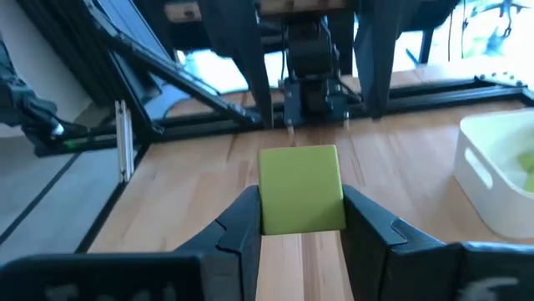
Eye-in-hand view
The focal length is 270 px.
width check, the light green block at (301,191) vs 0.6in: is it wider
yes

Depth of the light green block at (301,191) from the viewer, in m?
approximately 0.096m

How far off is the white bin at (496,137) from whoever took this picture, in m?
approximately 0.358m

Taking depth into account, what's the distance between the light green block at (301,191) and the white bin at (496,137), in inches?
approximately 15.4in

